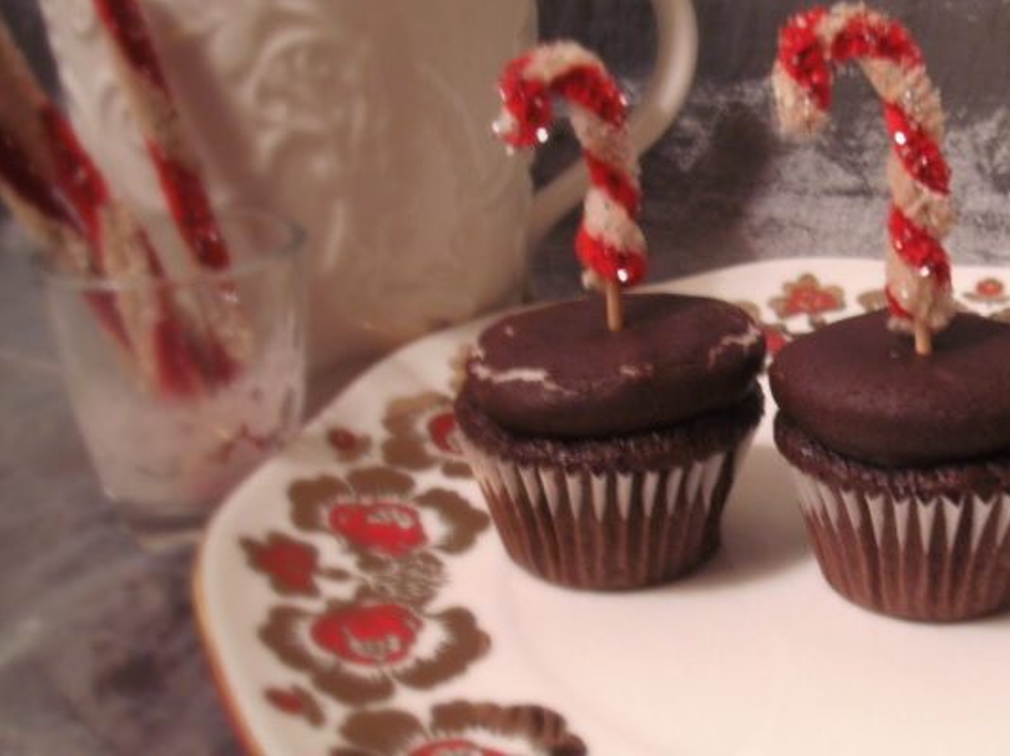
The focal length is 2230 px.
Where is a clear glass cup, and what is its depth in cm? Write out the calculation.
Pixel: (186, 370)
Edges: (122, 522), (251, 211)
Size in the image = sqrt((251 - 122)^2 + (522 - 211)^2) = 337 px
Real size ≈ 5.4 cm
Depth = focal length * real size / size in the image = 2230 * 5.4 / 337 = 35.7 cm
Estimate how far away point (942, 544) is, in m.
0.324
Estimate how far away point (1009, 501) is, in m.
0.320
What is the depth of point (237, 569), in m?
0.326
